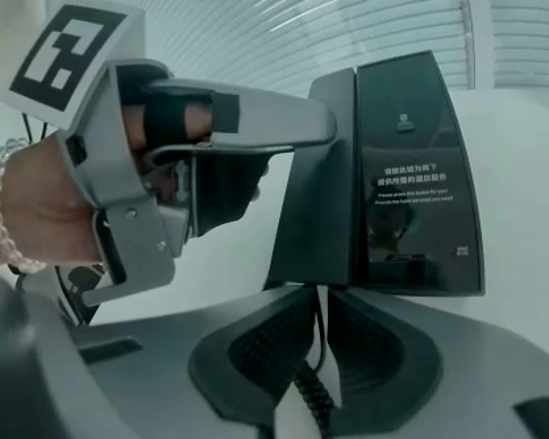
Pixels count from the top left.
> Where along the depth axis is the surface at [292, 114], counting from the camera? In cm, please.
Estimated at 9.9 cm.
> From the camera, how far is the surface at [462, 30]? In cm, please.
Around 13.8 cm.
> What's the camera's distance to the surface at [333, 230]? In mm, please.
Estimated at 110 mm.
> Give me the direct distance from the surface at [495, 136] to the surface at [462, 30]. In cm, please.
21.3 cm
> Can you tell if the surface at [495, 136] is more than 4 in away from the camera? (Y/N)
Y
